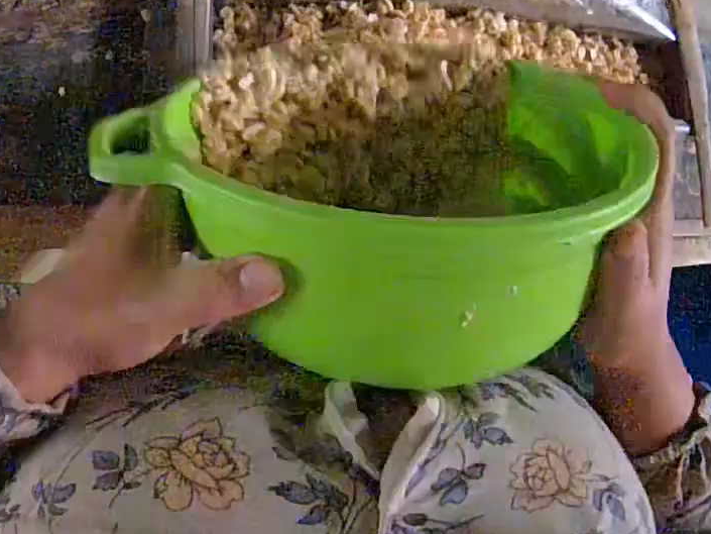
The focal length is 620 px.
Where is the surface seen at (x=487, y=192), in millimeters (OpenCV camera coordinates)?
(75, -41, 347)

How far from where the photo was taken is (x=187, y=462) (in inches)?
7.85

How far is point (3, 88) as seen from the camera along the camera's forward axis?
0.361 m

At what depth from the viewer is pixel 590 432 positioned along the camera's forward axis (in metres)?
0.239

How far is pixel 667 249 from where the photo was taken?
0.254 metres

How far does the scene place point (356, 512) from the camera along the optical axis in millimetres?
191

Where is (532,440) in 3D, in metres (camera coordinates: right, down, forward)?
(0.068, 0.065, 0.223)

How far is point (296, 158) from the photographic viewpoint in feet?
0.990

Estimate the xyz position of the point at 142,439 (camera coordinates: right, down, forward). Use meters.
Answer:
(-0.075, 0.063, 0.208)

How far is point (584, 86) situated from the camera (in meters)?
0.281

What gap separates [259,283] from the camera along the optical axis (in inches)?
7.63

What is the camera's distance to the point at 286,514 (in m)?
0.188
